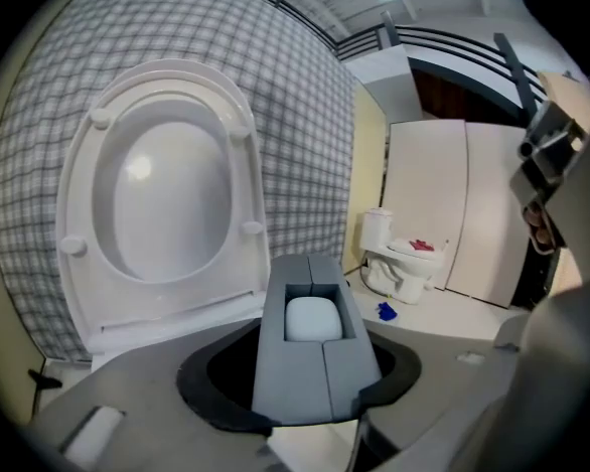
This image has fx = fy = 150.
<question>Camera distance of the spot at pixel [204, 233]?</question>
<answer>Around 0.268 meters.</answer>
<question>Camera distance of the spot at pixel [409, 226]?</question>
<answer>Around 1.387 meters.</answer>
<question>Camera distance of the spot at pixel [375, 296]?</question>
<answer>Around 1.043 meters.</answer>
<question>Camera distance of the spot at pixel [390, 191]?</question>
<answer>Around 1.507 meters.</answer>
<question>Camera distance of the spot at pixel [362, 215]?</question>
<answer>Around 1.304 meters.</answer>
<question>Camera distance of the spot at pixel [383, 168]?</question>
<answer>Around 1.473 meters.</answer>
